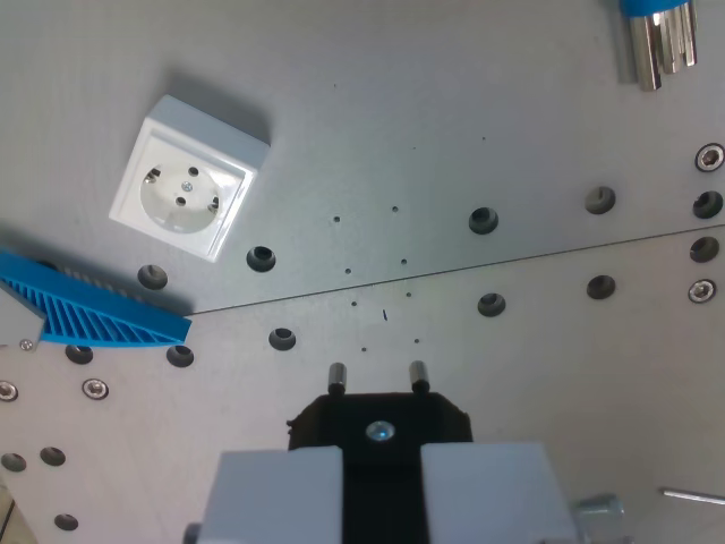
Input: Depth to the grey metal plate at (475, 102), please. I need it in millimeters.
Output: The grey metal plate at (475, 102) sits about 389 millimeters away.
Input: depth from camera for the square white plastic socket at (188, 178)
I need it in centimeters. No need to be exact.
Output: Roughly 37 centimeters from the viewpoint.
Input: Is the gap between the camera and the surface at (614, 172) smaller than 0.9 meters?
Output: Yes
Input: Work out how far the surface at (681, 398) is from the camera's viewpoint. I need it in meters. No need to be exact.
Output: Its depth is about 0.49 meters.
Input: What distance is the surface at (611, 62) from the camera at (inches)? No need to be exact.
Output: Approximately 15 inches.
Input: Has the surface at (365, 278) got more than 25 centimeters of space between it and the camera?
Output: Yes
